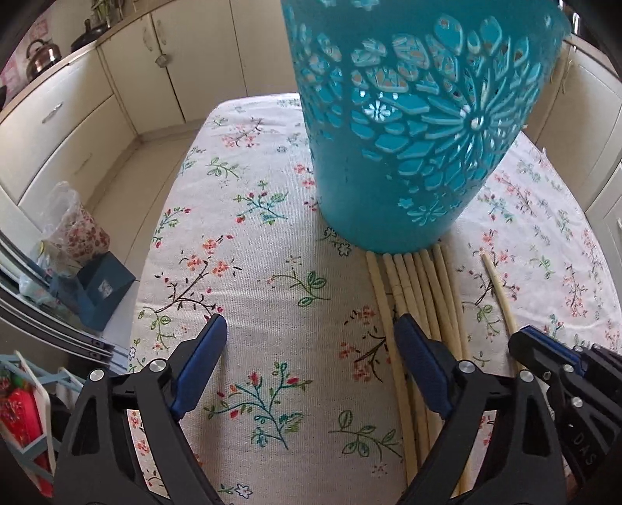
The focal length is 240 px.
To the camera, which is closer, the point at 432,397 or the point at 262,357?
the point at 432,397

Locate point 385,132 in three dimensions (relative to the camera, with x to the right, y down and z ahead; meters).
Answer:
(0.027, -0.042, 0.074)

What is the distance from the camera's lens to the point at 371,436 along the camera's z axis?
90mm

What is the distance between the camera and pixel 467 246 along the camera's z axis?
0.146 m

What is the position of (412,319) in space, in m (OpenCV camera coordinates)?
(0.050, 0.033, 0.105)

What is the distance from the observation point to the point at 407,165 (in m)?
0.082

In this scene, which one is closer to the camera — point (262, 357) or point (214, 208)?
point (262, 357)

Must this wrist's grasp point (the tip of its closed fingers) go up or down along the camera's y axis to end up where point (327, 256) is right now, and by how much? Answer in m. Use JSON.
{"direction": "up", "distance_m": 0.033}

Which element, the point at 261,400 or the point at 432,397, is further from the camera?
the point at 261,400

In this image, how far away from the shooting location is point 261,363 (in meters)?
0.114

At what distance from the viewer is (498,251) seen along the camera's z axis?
141mm

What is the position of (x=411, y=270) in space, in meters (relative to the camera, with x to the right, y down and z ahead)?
(0.063, 0.011, 0.139)

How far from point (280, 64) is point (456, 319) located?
103.0 cm

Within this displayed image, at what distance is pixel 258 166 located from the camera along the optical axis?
191 millimetres

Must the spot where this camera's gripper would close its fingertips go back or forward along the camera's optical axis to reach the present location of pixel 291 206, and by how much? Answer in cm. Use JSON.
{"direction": "forward", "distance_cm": 3.8}

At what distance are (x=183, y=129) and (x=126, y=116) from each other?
39.3 centimetres

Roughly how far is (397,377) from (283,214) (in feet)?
0.412

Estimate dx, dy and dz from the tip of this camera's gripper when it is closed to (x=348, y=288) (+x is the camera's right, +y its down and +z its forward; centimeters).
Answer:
(2.2, -1.4, 0.5)

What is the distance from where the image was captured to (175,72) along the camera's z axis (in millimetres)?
722

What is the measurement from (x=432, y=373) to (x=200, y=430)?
0.117m

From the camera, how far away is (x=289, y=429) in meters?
0.095

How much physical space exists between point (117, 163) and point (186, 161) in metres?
1.239

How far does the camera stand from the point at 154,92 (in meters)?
0.792

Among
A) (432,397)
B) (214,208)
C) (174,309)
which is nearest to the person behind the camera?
(432,397)

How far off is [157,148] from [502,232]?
1405mm

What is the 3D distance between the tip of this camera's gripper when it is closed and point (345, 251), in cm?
4.6

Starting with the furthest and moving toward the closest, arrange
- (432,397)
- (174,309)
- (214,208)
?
(214,208) → (174,309) → (432,397)
